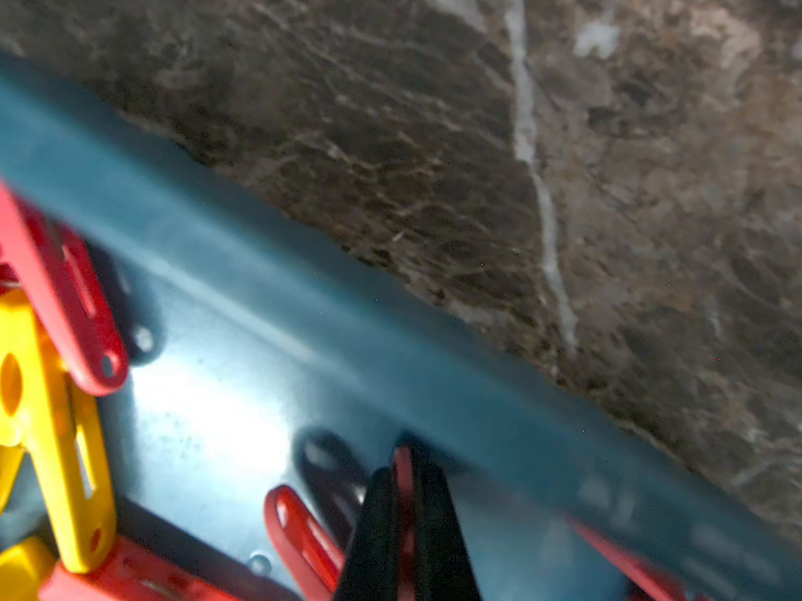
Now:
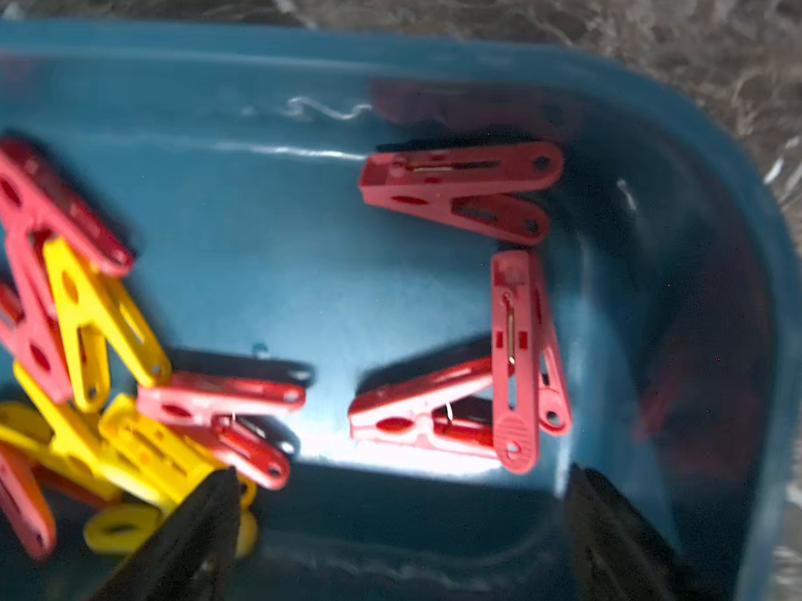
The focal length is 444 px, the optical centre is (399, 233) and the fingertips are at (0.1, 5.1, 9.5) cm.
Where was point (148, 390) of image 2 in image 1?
[71, 577]
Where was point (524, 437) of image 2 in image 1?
out of view
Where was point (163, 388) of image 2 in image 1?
[95, 583]
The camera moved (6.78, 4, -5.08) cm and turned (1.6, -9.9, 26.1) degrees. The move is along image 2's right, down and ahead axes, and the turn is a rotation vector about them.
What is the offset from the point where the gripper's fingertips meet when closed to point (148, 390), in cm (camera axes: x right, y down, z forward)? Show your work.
Same point in image 1: (71, 577)
Lens distortion: small
With the camera's turn undone = (71, 577) rotated by (-1.6, 9.9, -26.1) degrees = (339, 659)
Disparity in y = 659 - 390 = 269 px
Pixels from centre = 659 - 233 = 426 px
Depth = (focal length * move down - pixels from centre * move ahead) / disparity = (444 * 4 - 426 * (-5.08)) / 269 = (1776 - (-2164.08)) / 269 = 3940.08 / 269 = 14.6 cm
Right of the camera ≈ -8.3 cm
Down from the camera ≈ 4.8 cm
Offset = (right, down, depth) - fingertips = (-8.3, 4.8, 14.6) - (0.1, 5.1, 9.5) = (-8.4, -0.3, 5.1) cm
Between the fingers? no
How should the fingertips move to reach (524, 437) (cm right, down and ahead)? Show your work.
Same point in image 1: out of view, so can't triangulate
Depth ≈ 12.2 cm
Right of the camera ≈ 3.4 cm
Down from the camera ≈ 5.2 cm
Offset = (right, down, depth) - fingertips = (3.4, 5.2, 12.2) - (0.1, 5.1, 9.5) = (3.3, 0.1, 2.7) cm
Between the fingers? no
